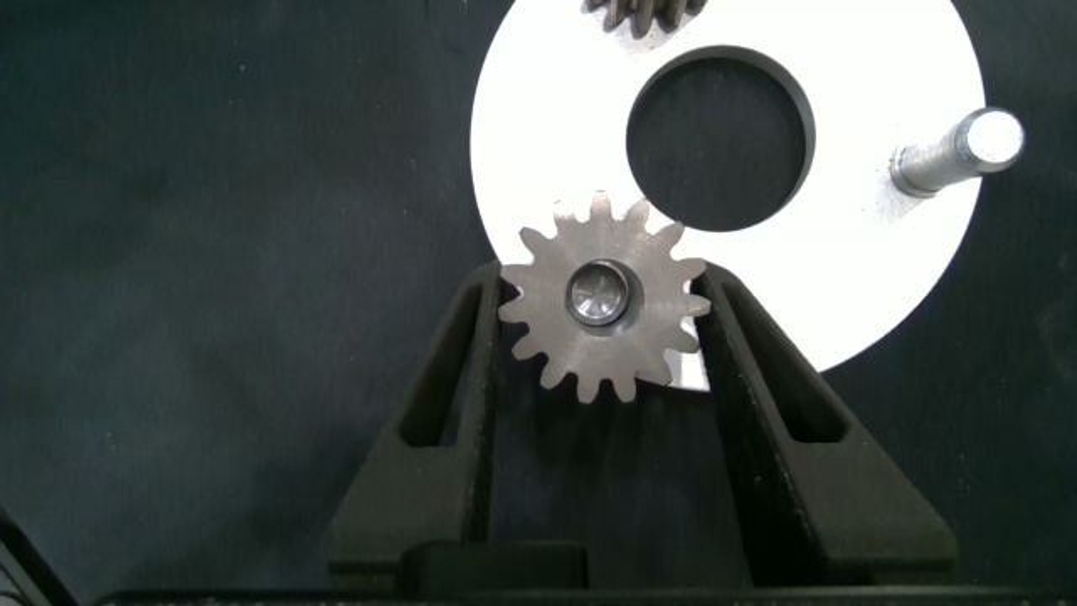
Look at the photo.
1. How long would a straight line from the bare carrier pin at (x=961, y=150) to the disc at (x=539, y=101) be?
~10.2 cm.
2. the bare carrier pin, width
~1.2 cm.
